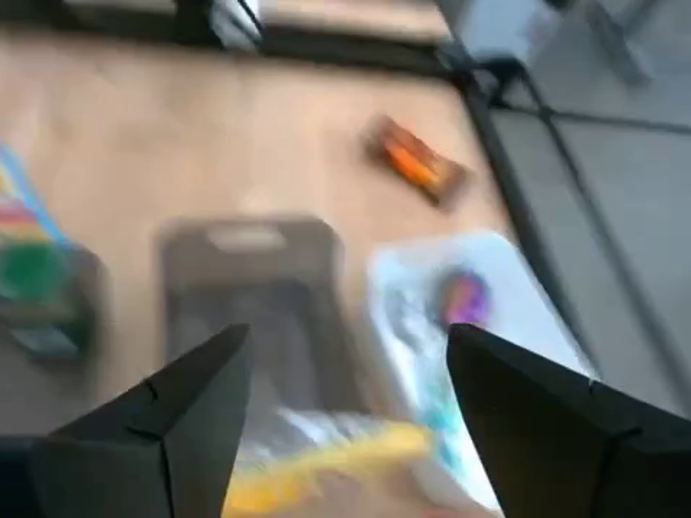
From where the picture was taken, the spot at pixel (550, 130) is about 2213 mm away.
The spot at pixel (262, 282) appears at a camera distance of 419 mm.
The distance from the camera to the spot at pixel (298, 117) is 549 mm.
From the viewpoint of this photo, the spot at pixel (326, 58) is 605 mm away.
